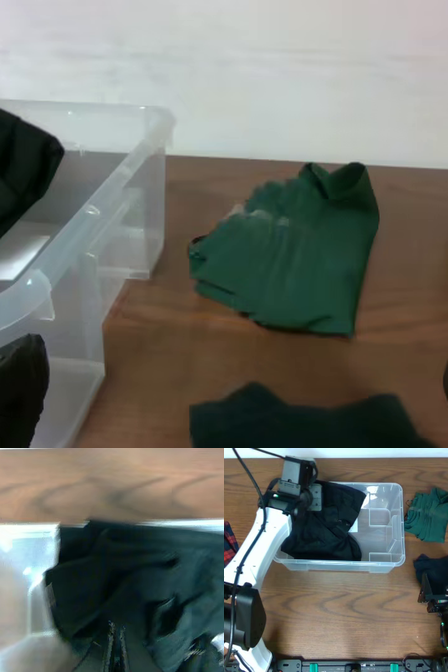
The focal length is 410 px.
3D distance between the spot at pixel (120, 97) and the green garment at pixel (299, 254): 0.411m
camera depth of the green garment at pixel (299, 254): 0.328m
camera-to-spot at pixel (120, 97) distance: 0.606m
